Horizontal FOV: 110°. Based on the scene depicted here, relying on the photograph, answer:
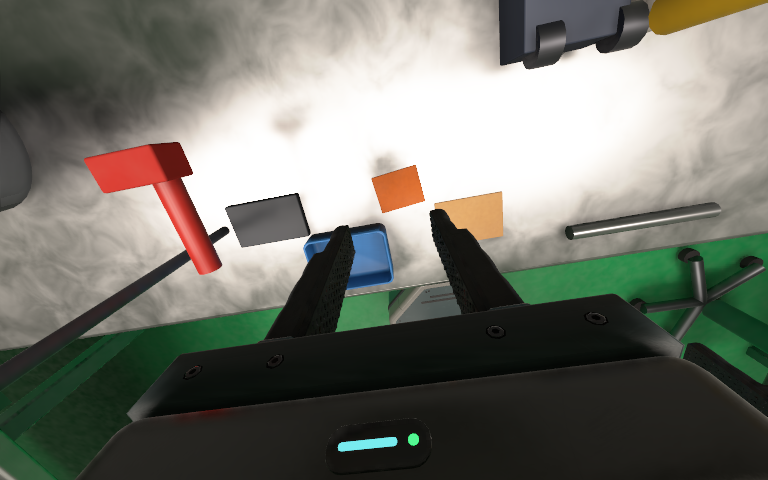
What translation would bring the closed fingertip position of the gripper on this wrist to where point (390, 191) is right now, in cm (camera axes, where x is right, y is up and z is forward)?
(0.3, 5.8, 15.0)

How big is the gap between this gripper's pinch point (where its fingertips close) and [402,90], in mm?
198

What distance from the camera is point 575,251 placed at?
0.392 metres

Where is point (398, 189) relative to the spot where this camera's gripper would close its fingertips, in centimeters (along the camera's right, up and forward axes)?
(1.4, 6.0, 14.8)

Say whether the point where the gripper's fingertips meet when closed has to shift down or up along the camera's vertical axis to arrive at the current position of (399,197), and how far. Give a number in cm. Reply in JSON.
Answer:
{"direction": "up", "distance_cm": 5.0}

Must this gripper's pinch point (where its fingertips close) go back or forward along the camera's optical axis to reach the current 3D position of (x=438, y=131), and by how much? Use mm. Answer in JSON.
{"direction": "forward", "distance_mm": 123}

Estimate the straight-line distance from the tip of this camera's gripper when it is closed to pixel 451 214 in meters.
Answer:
0.185

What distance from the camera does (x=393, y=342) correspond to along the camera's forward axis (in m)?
0.072

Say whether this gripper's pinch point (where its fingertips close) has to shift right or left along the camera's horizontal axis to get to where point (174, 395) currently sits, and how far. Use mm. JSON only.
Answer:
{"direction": "left", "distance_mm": 59}

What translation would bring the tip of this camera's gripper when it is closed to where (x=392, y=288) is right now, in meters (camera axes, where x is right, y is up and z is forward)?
(0.008, -0.081, 0.212)

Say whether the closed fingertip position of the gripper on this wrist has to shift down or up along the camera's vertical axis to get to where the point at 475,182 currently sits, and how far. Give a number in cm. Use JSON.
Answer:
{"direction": "up", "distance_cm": 6.9}

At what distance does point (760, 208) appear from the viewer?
36.4 cm

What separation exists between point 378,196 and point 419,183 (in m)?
0.056

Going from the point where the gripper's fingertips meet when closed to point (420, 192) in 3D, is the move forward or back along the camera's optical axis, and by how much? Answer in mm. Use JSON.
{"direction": "forward", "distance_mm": 150}

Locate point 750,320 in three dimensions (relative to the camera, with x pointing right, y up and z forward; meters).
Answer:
(1.558, -0.342, 1.157)

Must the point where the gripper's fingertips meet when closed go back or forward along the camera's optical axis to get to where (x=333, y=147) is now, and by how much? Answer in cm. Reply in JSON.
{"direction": "forward", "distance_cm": 13.2}

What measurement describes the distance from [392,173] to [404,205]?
4.5 centimetres

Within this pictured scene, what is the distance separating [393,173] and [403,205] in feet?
0.146

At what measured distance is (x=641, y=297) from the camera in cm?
142.5

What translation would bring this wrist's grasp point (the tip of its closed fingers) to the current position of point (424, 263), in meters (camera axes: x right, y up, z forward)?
(0.054, -0.041, 0.194)
